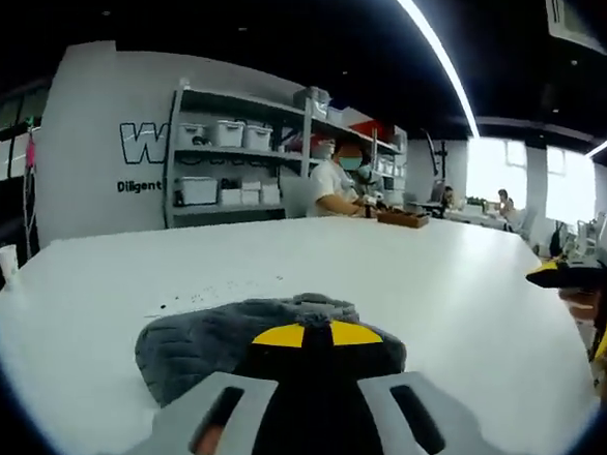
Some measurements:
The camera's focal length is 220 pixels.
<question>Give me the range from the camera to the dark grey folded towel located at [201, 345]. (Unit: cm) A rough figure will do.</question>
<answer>~13 cm</answer>
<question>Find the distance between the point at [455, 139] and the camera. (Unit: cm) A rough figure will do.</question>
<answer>~451 cm</answer>
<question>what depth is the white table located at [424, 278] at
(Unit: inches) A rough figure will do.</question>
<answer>~17 in</answer>
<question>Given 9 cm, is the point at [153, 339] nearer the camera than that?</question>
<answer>no</answer>
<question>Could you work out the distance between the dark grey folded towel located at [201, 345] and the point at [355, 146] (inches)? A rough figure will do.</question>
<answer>~64 in</answer>
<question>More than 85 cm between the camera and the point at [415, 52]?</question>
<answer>yes</answer>
